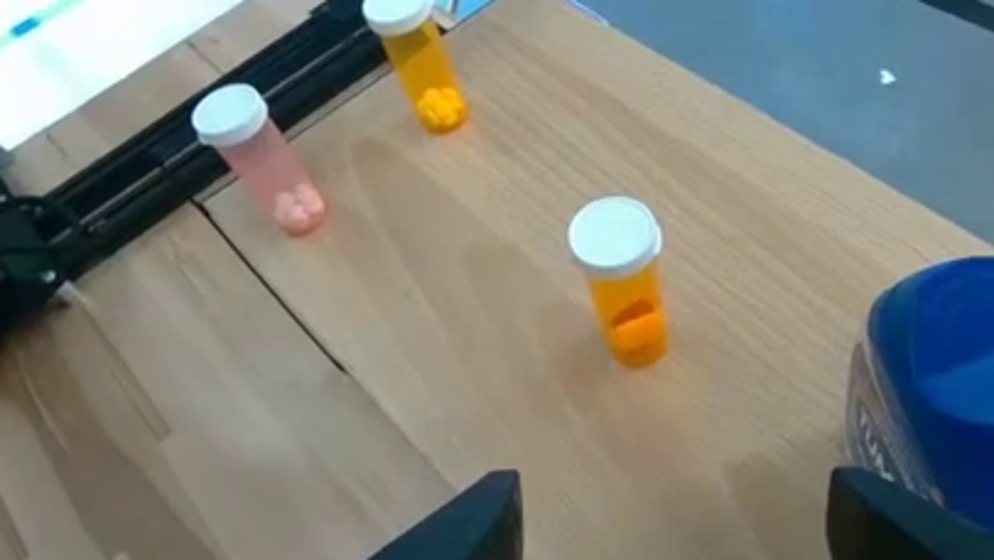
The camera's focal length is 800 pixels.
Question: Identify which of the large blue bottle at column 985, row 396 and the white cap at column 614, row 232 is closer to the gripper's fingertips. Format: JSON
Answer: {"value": "large blue bottle"}

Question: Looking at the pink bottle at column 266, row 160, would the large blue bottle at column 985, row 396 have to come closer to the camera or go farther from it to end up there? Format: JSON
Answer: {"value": "farther"}

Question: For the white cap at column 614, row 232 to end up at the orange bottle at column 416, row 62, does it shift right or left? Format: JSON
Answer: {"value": "left"}

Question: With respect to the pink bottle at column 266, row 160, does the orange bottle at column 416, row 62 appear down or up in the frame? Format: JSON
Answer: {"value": "up"}

